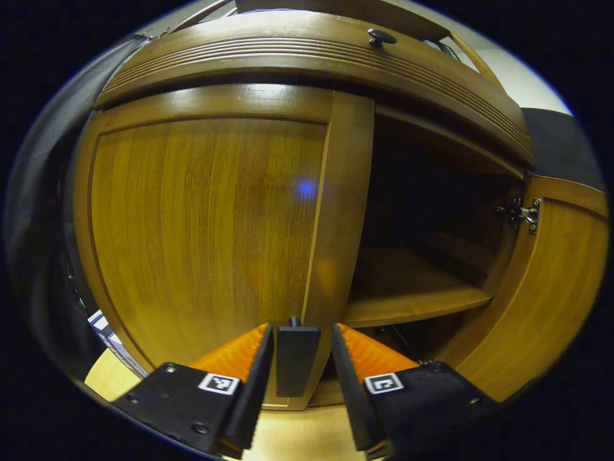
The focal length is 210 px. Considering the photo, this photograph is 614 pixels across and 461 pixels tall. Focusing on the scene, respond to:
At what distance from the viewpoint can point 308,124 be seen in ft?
0.38

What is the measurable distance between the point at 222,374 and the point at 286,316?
0.09m

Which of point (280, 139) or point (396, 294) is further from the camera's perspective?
point (396, 294)

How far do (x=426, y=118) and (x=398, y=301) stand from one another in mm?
215

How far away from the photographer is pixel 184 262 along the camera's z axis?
0.13 metres

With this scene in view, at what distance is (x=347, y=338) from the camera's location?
0.368 feet

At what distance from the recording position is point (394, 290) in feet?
0.77

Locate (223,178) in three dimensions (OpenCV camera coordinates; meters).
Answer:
(-0.053, -0.038, 0.120)

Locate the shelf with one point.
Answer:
(413,298)

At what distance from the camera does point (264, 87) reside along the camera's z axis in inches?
3.98

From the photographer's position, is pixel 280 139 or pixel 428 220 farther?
pixel 428 220

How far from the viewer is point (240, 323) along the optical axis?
15.6 centimetres

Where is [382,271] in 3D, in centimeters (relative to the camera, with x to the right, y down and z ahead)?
(11.7, 7.1, 29.8)

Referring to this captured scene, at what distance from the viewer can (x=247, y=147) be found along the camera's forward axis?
0.12 m

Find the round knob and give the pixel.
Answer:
[381, 36]

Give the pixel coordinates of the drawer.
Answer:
(311,54)

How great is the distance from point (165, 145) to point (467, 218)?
42.4 centimetres

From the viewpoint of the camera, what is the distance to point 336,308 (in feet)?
0.50

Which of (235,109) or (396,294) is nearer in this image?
(235,109)

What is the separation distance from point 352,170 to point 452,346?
0.39m
